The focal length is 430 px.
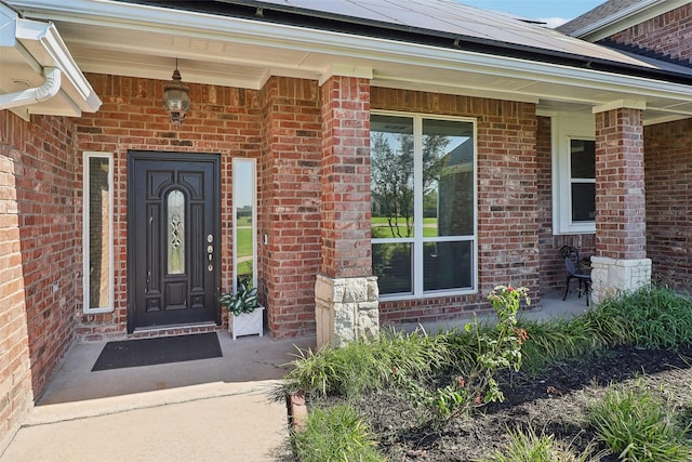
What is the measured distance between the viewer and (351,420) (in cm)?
280

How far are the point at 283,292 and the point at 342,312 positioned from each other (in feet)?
3.92

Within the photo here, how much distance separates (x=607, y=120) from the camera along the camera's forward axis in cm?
575

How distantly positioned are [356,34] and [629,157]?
13.2 feet

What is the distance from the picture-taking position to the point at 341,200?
411 centimetres

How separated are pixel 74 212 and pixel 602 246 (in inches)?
257

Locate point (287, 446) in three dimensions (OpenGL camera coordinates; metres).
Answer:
(-0.39, -1.41, -2.86)

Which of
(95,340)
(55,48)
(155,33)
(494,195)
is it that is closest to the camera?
(55,48)

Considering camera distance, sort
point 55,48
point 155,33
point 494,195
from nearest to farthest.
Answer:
1. point 55,48
2. point 155,33
3. point 494,195

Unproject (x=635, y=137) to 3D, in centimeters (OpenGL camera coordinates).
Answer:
(374, 120, -561)

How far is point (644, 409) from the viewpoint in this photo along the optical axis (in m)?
2.86

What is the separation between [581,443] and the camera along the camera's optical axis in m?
2.73

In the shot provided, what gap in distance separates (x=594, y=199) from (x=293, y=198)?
18.0 ft

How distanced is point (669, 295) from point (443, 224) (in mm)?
2745

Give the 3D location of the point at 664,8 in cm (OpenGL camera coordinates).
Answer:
(536, 375, -731)

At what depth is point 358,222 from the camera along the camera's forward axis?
417 cm

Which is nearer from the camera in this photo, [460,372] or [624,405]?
[624,405]

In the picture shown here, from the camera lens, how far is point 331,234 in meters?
4.18

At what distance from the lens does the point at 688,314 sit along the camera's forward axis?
482cm

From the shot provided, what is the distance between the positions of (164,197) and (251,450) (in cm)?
341

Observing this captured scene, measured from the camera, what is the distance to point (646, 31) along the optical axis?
25.2ft

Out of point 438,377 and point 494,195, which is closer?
point 438,377

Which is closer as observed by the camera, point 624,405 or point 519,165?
point 624,405
